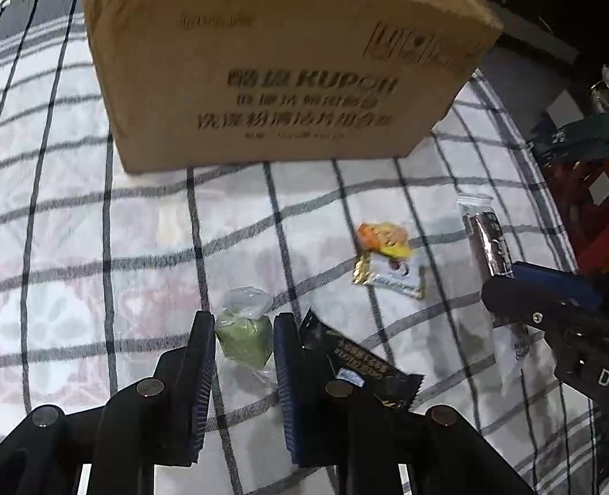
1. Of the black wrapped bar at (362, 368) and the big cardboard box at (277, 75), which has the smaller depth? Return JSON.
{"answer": "big cardboard box"}
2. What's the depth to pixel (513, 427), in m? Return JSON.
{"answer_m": 0.231}
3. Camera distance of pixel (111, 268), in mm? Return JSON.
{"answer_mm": 196}
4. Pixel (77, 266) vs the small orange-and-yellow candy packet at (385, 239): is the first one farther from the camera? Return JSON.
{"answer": false}
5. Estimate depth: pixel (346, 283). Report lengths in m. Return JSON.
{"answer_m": 0.237}
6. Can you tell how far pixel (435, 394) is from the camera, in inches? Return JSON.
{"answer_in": 8.8}
